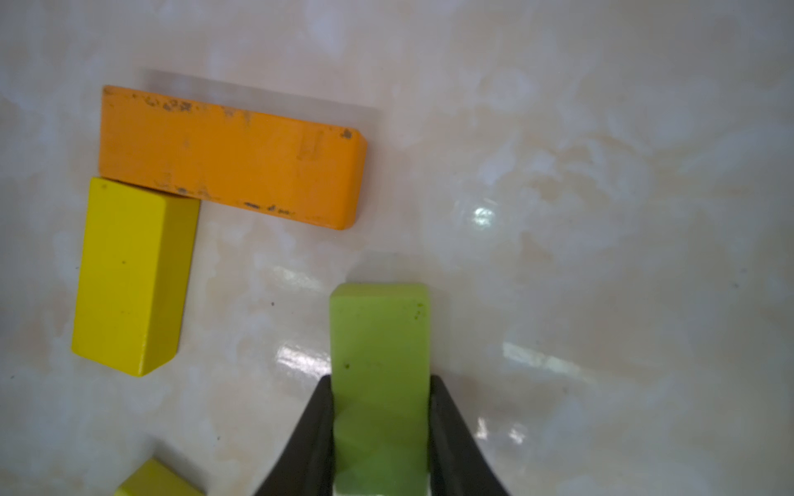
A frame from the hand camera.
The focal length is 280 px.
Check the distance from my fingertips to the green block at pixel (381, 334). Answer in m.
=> about 0.029 meters
